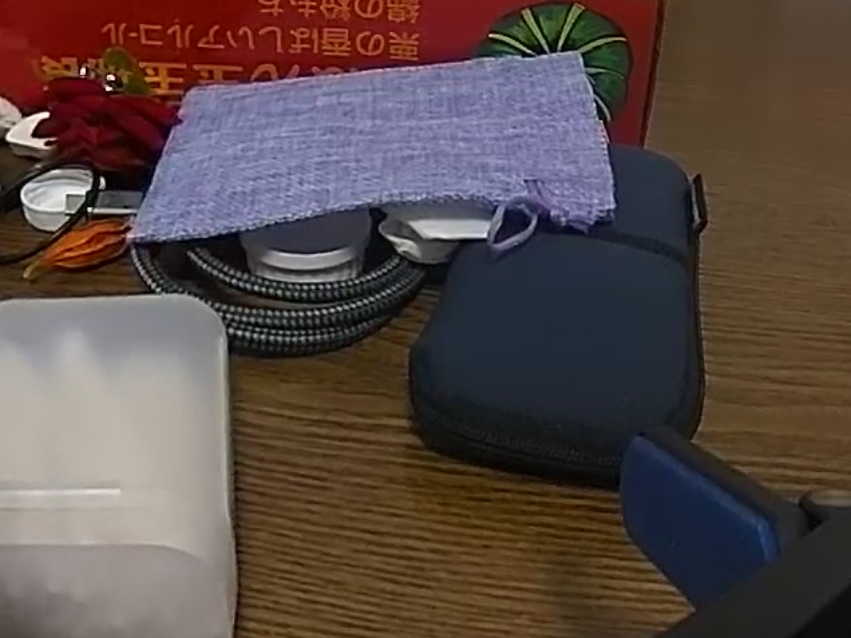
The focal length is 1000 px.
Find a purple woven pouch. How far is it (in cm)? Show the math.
Pixel: (482, 129)
Endpoints: (163, 154), (605, 139)
Apparent span = √((605 - 163)² + (154 - 139)²) = 442 px
Physical span ≈ 14.1 cm
Distance = focal length × physical span / apparent span = 1000 × 14.1 / 442 = 31.9 cm
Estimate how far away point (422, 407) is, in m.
0.236
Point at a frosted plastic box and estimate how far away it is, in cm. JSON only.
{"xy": [95, 557], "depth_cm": 17.0}
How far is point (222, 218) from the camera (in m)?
0.287
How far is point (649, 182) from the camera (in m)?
0.294
